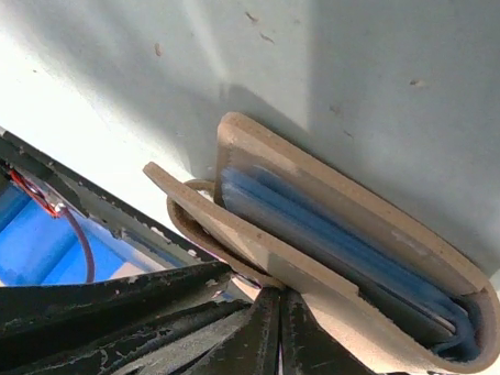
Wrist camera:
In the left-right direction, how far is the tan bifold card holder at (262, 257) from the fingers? 0.005 metres left
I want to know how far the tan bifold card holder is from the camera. 0.117 metres
